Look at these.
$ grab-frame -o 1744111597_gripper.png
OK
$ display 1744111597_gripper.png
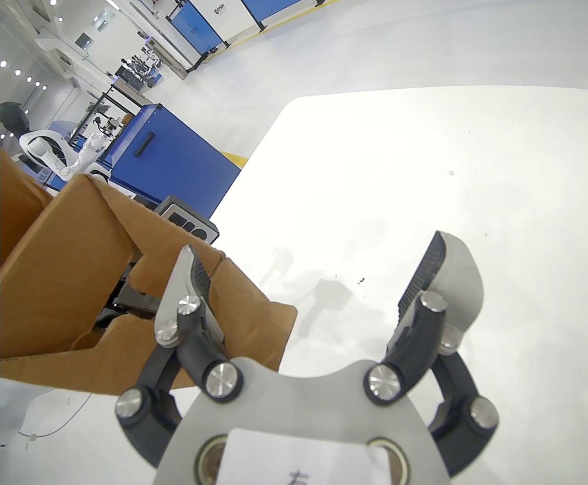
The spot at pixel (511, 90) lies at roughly 13 inches from the camera.
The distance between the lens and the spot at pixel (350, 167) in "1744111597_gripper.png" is 17 inches.
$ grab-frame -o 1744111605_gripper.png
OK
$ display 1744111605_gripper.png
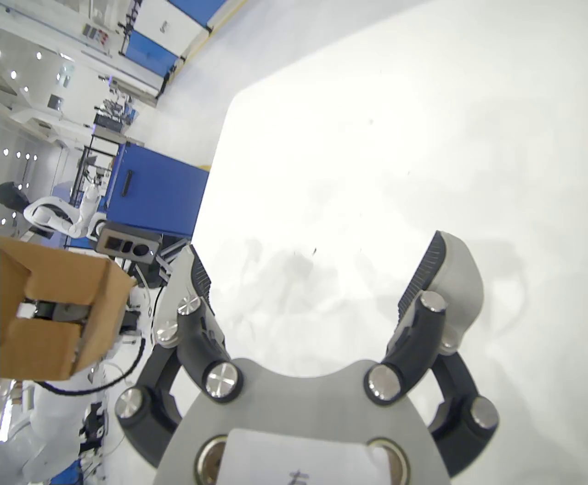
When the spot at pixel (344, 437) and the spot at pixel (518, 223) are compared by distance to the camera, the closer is the spot at pixel (344, 437).
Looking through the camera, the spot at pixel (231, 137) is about 24 inches away.
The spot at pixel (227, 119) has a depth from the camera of 25 inches.
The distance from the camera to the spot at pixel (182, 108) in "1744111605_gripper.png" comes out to 140 inches.
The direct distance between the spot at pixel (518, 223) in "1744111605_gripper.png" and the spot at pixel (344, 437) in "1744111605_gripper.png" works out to 9 inches.
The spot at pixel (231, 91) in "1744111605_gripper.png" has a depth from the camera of 92 inches.
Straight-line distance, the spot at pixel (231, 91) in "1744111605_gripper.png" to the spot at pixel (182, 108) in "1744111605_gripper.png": 72 inches.
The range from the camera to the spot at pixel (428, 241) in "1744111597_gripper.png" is 12 inches.
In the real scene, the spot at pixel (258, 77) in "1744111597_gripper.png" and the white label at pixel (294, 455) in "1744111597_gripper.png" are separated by 136 inches, point to point.
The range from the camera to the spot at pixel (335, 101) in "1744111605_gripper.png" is 15 inches.
